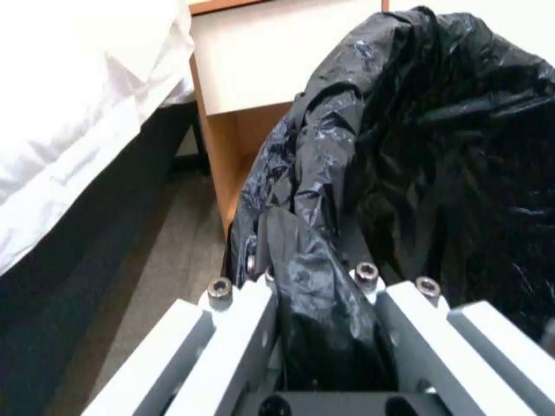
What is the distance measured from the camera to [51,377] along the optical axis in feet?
1.04

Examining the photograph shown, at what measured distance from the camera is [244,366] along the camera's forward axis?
0.07 metres

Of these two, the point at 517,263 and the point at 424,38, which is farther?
the point at 517,263

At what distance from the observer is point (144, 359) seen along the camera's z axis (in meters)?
0.07

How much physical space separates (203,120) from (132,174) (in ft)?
0.59

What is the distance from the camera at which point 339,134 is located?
0.384 ft

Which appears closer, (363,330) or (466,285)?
(363,330)

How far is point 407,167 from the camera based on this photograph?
185mm

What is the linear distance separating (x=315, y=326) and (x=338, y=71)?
9.1 centimetres

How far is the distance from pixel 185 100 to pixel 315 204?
62.5 centimetres

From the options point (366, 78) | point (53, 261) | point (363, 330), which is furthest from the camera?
point (53, 261)

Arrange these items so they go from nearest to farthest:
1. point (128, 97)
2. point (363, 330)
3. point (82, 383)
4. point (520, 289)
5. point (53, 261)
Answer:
1. point (363, 330)
2. point (520, 289)
3. point (53, 261)
4. point (128, 97)
5. point (82, 383)

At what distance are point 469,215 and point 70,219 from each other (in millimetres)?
412

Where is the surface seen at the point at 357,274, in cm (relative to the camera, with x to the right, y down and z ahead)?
(2.8, 1.7, 9.8)

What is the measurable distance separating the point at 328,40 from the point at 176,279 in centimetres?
53.8

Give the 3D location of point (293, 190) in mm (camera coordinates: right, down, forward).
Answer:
(7, -5, 118)

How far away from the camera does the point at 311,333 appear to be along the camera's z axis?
0.08 m

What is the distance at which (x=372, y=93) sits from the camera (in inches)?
5.23

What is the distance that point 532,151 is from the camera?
0.554 ft

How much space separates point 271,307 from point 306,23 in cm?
51.6

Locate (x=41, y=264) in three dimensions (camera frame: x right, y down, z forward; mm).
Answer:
(-254, 46, 301)

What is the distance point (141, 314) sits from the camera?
0.64 metres
